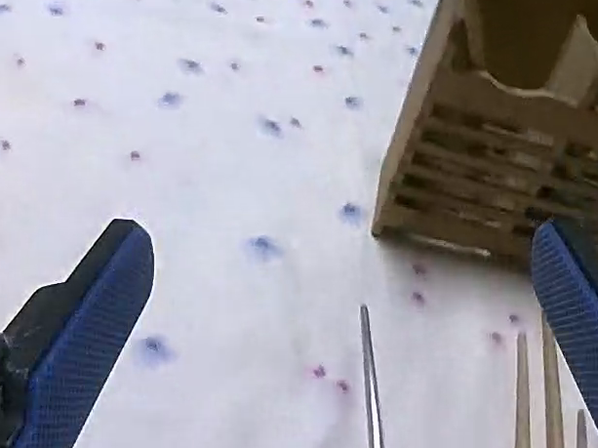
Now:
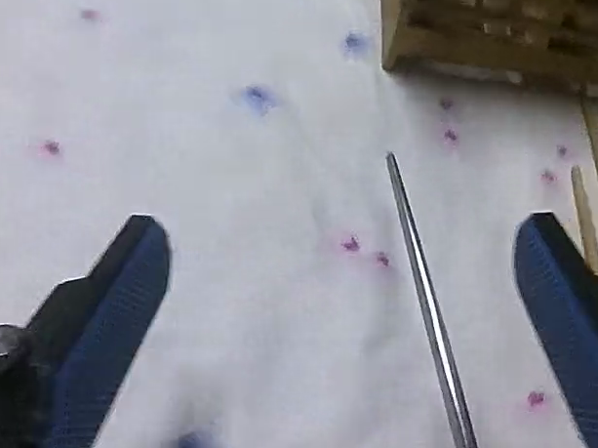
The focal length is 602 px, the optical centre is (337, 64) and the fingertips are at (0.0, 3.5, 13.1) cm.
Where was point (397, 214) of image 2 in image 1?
[362, 354]
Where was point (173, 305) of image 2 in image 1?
[173, 397]
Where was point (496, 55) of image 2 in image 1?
[467, 234]
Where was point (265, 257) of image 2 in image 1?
[251, 372]
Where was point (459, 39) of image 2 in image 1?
[438, 219]
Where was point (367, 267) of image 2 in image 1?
[329, 390]
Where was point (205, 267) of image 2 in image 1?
[202, 375]
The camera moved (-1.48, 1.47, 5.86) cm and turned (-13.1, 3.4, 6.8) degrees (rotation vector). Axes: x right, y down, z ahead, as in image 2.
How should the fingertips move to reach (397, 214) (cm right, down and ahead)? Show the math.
Same point in image 1: (362, 354)
Lens distortion: too large to triangulate
Estimated depth ≈ 22.1 cm
Right of the camera ≈ 2.3 cm
Down from the camera ≈ 5.7 cm
Offset = (right, down, depth) - fingertips = (2.3, 5.7, 22.1) - (0.0, 3.5, 13.1) = (2.3, 2.2, 9.0) cm
Between the fingers? no
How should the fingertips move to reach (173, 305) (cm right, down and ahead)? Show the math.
Same point in image 1: (173, 397)
Lens distortion: too large to triangulate
Estimated depth ≈ 18.0 cm
Right of the camera ≈ -5.4 cm
Down from the camera ≈ 7.8 cm
Offset = (right, down, depth) - fingertips = (-5.4, 7.8, 18.0) - (0.0, 3.5, 13.1) = (-5.4, 4.3, 4.9) cm
Between the fingers? no
